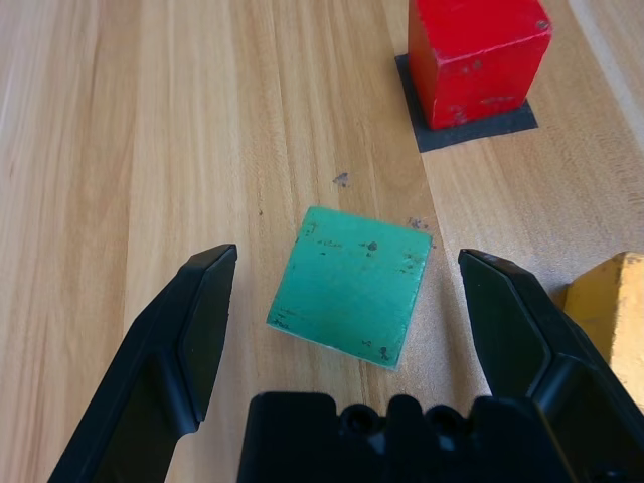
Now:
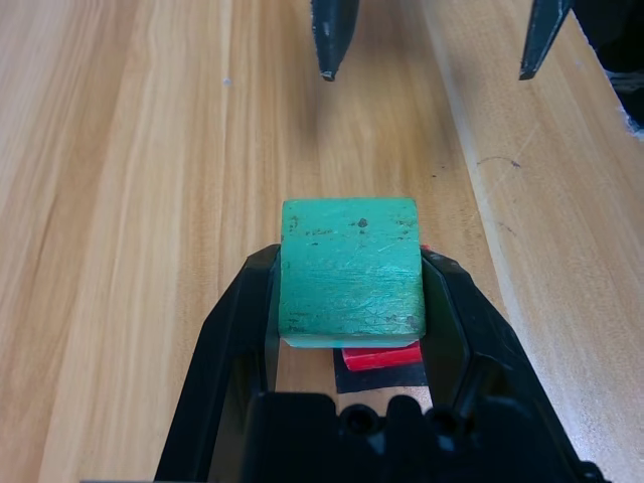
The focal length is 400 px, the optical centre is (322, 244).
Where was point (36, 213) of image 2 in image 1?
[82, 52]
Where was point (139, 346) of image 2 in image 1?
[206, 143]
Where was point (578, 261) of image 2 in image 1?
out of view
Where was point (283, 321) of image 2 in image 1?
on the gripper
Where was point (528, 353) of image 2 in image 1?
[621, 85]
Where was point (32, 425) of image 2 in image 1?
[114, 221]
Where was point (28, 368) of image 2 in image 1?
[100, 178]
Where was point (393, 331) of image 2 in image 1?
moved
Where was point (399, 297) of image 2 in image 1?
moved
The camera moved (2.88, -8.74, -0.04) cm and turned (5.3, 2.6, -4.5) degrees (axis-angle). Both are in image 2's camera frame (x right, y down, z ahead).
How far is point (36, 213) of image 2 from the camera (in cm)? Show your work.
In image 1: (82, 52)
Lens distortion: small
With the camera's turn undone = (82, 52) rotated by (-5.3, -2.6, 4.5) degrees = (82, 73)
Disparity in y = 73 - 213 = -140 px
Pixels from centre = 73 - 244 = -171 px
Depth = (focal length · move down - pixels from centre · move ahead) / disparity = (400 · (-8.74) - (-171) · (-0.04)) / (-140) = (-3496 - 6.84) / (-140) = -3502.84 / (-140) = 25.0 cm
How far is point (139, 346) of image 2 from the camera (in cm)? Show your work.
In image 1: (206, 143)
Lens distortion: small
With the camera's turn undone = (206, 143) rotated by (-5.3, -2.6, 4.5) degrees = (195, 171)
Disparity in y = 171 - 346 = -175 px
Pixels from centre = 171 - 244 = -73 px
Depth = (focal length · move down - pixels from centre · move ahead) / disparity = (400 · (-8.74) - (-73) · (-0.04)) / (-175) = (-3496 - 2.92) / (-175) = -3498.92 / (-175) = 20.0 cm
